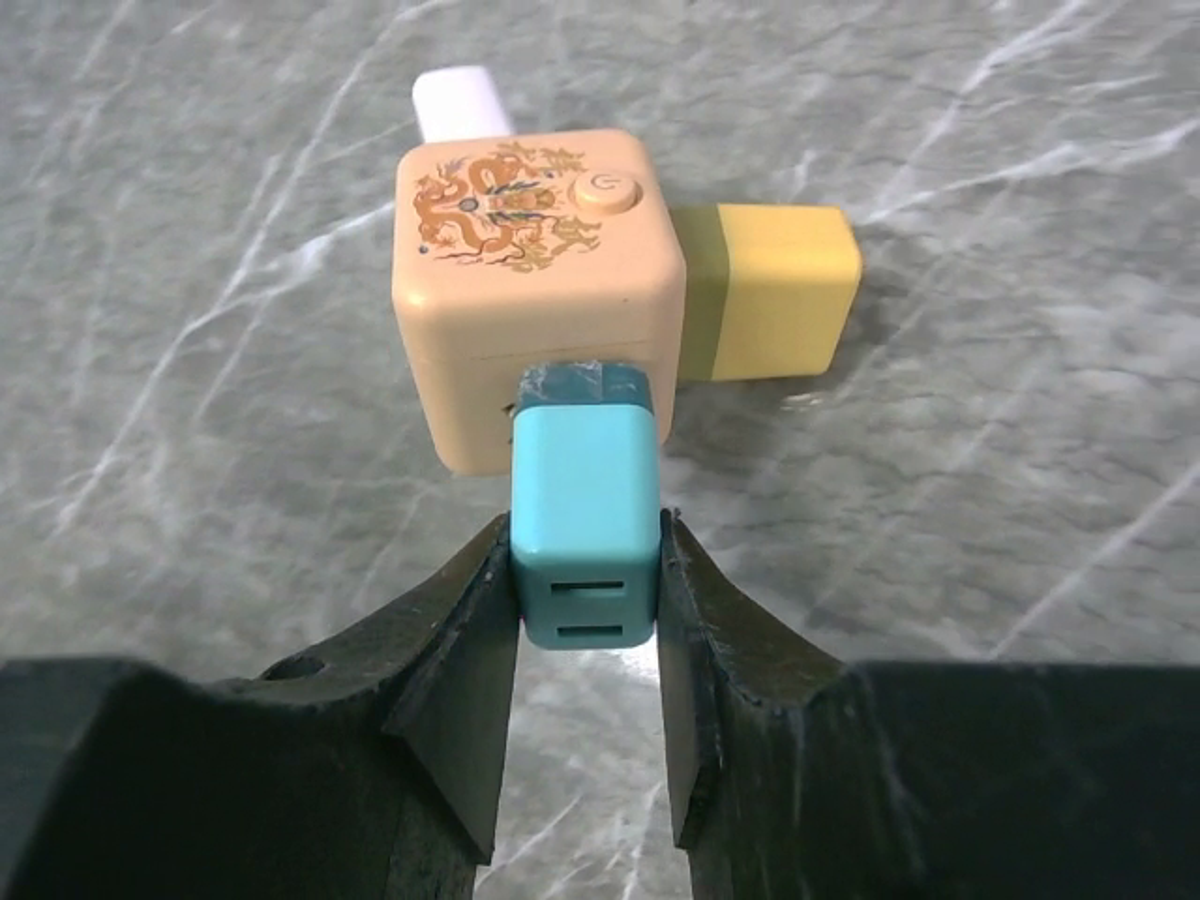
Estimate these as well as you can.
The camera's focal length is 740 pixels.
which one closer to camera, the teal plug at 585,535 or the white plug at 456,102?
Checking the teal plug at 585,535 against the white plug at 456,102, the one with less depth is the teal plug.
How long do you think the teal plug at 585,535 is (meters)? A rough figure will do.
The true length of the teal plug at 585,535, not its pixel size, is 0.05 metres.
